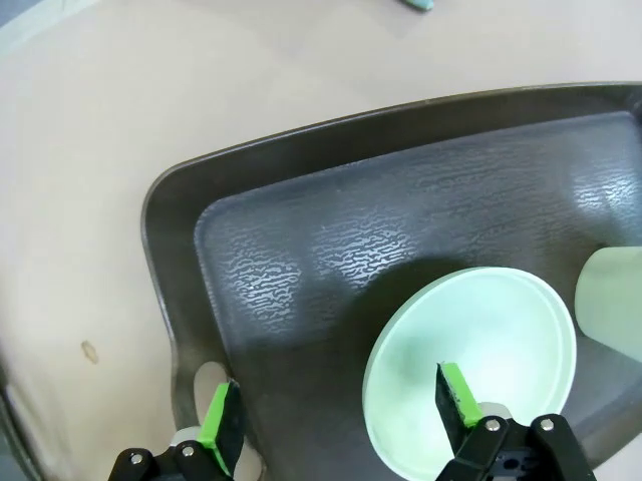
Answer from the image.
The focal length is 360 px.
1. distance from the tray floor located at <401, 210> to the surface at <86, 13>? (Unit: m) Leave out the unit.
0.232
2. Judge whether the tray floor located at <401, 210> lies more than 0.4 m away from the camera. Write 1 for yes and 0 for no.
0
3. The surface at <59, 59> is how far from the camera? (Unit: m) Leave out the unit.
0.161
4. Depth of the surface at <86, 13> from the viewer? (Unit: m) Leave out the unit.
0.162
